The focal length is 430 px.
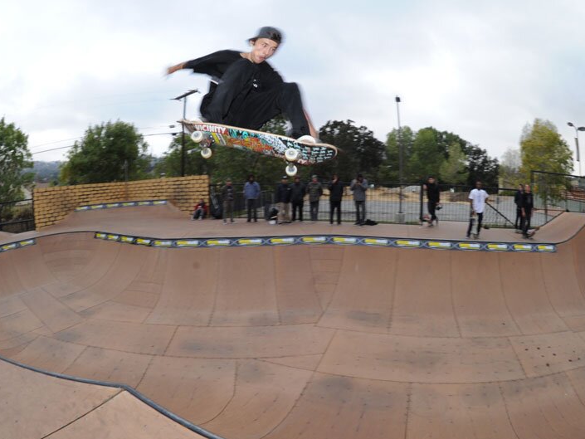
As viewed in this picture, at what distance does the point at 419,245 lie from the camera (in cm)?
974

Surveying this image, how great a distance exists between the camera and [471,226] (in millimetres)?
10612

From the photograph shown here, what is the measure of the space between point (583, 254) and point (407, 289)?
442 centimetres

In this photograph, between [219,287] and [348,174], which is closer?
[219,287]

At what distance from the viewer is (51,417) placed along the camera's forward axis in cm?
453

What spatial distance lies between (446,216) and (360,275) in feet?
24.5

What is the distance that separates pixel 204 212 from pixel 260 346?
27.7ft

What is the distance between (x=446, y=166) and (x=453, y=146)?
3.16 meters

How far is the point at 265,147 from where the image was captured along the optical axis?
12.3 meters

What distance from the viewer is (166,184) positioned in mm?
16991

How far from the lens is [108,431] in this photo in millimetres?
4352

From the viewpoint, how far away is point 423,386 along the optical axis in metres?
6.71

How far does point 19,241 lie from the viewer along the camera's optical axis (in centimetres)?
1253

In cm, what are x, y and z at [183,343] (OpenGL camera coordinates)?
(-208, -236, -818)

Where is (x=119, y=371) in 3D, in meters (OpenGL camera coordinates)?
(-3.01, -2.64, -7.43)

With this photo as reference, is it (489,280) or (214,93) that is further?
(214,93)

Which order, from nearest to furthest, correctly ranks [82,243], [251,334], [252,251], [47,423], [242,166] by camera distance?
[47,423] → [251,334] → [252,251] → [82,243] → [242,166]

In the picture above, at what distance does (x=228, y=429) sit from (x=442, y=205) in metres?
13.2

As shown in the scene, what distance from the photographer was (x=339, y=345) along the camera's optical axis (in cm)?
779

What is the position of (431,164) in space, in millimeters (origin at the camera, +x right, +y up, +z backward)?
(21567, 8484, -66882)

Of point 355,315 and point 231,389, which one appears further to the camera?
point 355,315

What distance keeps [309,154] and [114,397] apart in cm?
837

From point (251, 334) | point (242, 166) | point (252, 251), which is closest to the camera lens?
point (251, 334)
